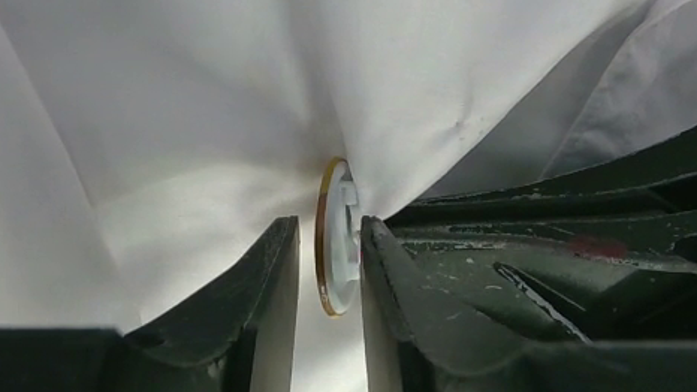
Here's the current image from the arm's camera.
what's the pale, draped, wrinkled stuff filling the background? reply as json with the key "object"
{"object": "white fabric"}
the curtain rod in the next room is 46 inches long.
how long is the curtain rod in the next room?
the curtain rod in the next room is 46 inches long.
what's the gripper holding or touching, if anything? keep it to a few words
a thin round disc-like object, between its fingertips
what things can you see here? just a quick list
white fabric, a thin round disc, dark gripper parts
